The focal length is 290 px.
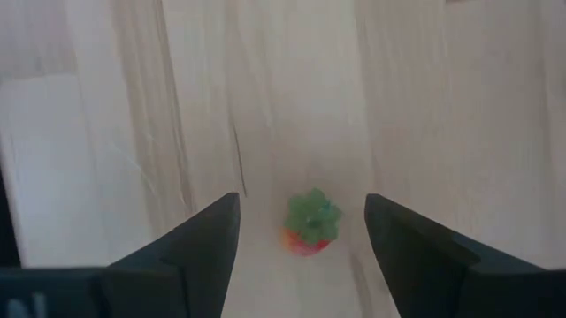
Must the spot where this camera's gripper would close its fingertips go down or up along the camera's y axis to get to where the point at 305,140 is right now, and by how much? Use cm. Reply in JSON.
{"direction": "up", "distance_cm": 2.8}

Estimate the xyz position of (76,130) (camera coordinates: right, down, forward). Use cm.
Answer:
(-10.8, -1.4, 14.8)

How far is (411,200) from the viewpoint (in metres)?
0.15

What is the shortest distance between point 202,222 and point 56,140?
0.406ft

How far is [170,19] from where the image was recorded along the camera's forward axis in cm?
14.8

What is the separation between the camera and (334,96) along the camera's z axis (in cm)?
15.2

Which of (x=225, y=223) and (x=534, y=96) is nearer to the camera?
(x=225, y=223)

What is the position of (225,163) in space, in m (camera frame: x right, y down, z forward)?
(-0.030, 0.003, 0.151)

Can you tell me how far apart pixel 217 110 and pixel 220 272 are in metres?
0.09

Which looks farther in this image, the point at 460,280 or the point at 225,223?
the point at 225,223

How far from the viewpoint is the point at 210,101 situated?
150 millimetres

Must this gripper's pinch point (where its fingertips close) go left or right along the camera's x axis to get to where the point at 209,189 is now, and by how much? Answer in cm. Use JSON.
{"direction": "left", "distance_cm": 5.0}

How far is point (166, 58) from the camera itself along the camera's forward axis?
0.486 ft

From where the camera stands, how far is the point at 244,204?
0.498ft

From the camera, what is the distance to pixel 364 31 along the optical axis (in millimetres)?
151

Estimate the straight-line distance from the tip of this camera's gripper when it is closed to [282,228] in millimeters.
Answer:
49

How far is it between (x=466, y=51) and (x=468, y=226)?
0.314ft

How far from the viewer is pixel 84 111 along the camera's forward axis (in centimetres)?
14.8

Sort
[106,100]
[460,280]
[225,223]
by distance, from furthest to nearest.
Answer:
1. [106,100]
2. [225,223]
3. [460,280]

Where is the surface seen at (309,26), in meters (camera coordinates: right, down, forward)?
(0.014, -0.070, 0.150)

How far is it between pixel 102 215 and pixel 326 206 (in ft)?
0.39

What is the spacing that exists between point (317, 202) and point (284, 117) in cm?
4.8

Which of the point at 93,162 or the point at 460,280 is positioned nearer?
the point at 460,280

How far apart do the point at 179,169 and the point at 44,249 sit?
0.273 feet

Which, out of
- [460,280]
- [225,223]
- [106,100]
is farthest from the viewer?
[106,100]

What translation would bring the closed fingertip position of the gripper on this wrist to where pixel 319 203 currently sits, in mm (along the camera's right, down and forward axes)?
(9, 6, 43)

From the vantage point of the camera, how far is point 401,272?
3.20 inches
